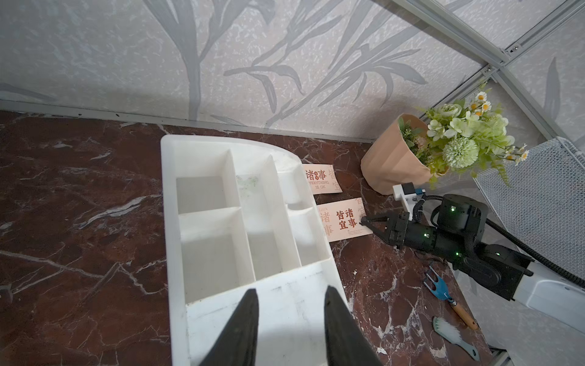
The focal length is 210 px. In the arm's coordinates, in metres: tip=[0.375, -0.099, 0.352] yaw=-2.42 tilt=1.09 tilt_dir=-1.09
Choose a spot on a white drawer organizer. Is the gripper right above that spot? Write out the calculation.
White drawer organizer: at (244, 234)
Going straight down, the gripper lands at: (209, 316)
Offset right in the image ≈ -0.008 m (as if seen from straight overhead; perspective puts the point's pixel right of the landing spot)
Offset up in the image ≈ 0.054 m
Image right, in the arm's axes = (cos(yaw), sin(yaw)) = (cos(-2.42), sin(-2.42)) = (-0.751, -0.661)
Image up, in the arm's axes = (-sin(yaw), cos(yaw)) = (0.661, -0.751)
Move = offset right × image right + offset up × image up = -0.008 × (-0.751, -0.661) + 0.054 × (0.661, -0.751) = (0.042, -0.035) m
Goal = tip + move = (0.375, -0.099) + (0.042, -0.035) = (0.417, -0.134) m
Length of the move = √(0.042² + (-0.035)²) = 0.055 m
Lined up (within 0.02 m)? 0.055 ≥ 0.02, so no
